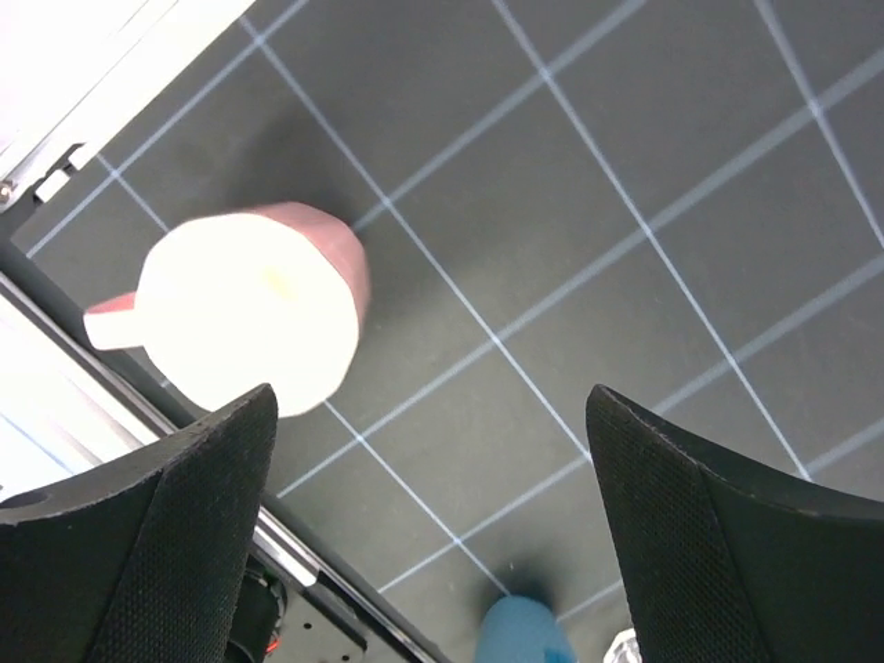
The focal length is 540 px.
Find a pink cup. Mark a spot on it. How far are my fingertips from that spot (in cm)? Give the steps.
Where the fingertips would meet: pixel (430, 401), depth: about 14.9 cm
Pink cup: pixel (264, 311), depth: about 20.1 cm
Ahead = object depth - fingertip depth = 20.1 - 14.9 = 5.2 cm
Right of the fingertips: about -6.3 cm
Down from the fingertips: about -2.7 cm
Total distance = sqrt(ahead^2 + right^2 + down^2) = sqrt(5.2^2 + (-6.3)^2 + (-2.7)^2) = 8.6 cm
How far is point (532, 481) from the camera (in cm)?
36.3
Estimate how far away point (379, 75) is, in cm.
28.4
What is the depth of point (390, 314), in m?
0.33
